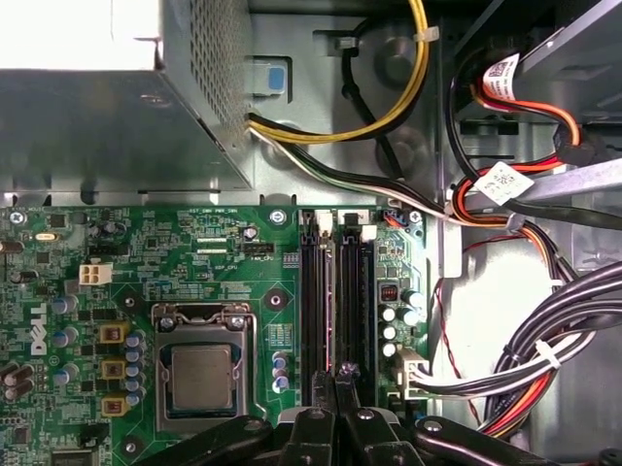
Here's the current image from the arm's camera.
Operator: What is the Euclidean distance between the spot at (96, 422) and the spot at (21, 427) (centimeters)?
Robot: Around 3.7 centimeters.
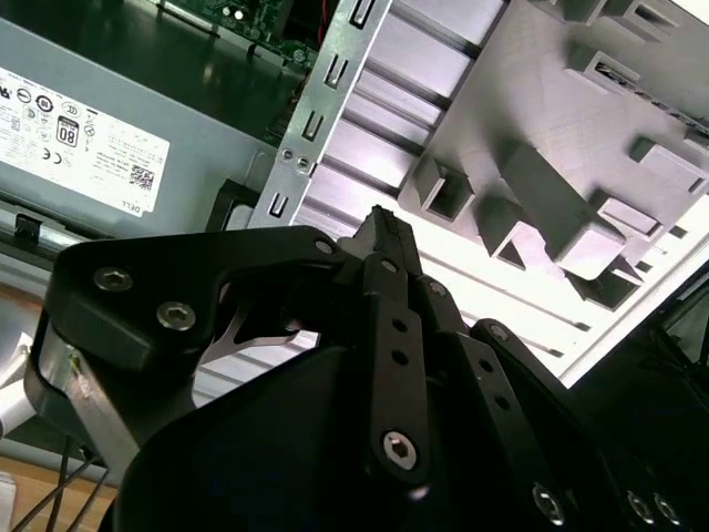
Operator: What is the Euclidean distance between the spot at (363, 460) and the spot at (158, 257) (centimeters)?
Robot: Around 5.6 centimeters.
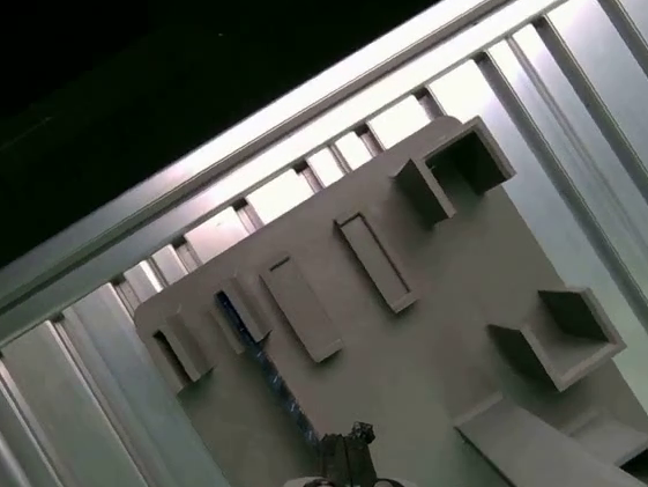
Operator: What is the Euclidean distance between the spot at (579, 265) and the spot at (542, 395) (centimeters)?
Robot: Around 7.4 centimeters.
